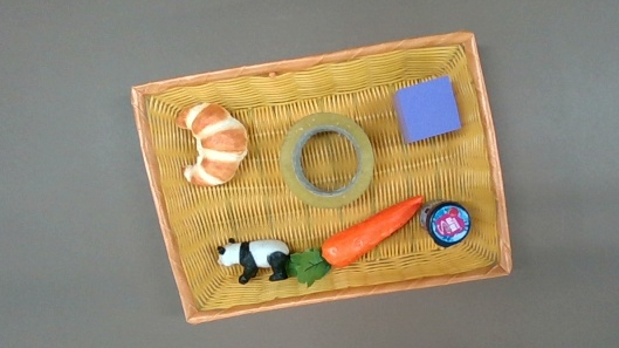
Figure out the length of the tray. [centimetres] 39.5
